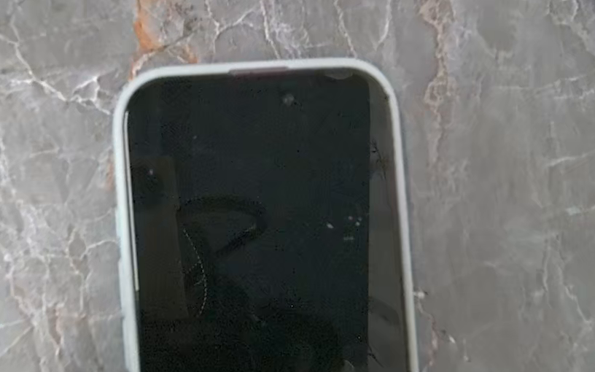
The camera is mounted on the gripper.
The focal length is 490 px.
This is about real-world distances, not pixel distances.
Pixel column 132, row 190 lies at a distance from pixel column 568, row 165 of about 13 cm.
The camera sees pixel column 340, row 32 at a depth of 14 cm.
Pixel column 340, row 32 and pixel column 520, row 258 are 8 cm apart.
In this photo, of pixel column 132, row 190 and pixel column 568, row 165, the more distant one is pixel column 568, row 165.
By my estimate, pixel column 327, row 118 is 13 cm from the camera.
Pixel column 110, row 62 has a depth from the camera of 12 cm.
Measured from the camera, pixel column 254, row 181 is 13 cm away.
